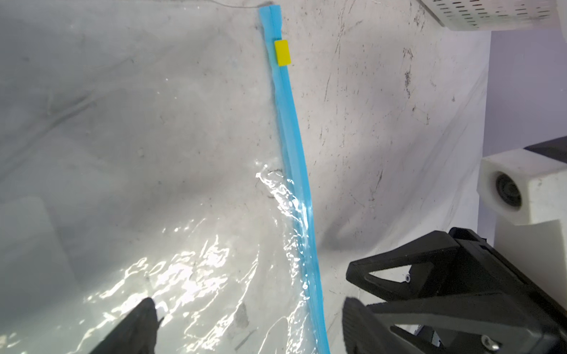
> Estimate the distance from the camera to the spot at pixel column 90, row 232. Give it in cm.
9.6 centimeters
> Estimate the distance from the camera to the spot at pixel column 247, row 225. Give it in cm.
15.4 centimeters
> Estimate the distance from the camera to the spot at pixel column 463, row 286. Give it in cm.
18.9 centimeters
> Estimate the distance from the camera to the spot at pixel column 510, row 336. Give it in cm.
14.5 centimeters
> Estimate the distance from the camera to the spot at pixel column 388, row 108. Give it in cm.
26.2 centimeters
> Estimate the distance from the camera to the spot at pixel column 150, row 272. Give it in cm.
11.5 centimeters
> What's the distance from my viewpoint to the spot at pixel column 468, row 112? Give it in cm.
44.8 centimeters
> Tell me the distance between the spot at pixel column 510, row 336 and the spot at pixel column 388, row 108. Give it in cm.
18.5 centimeters
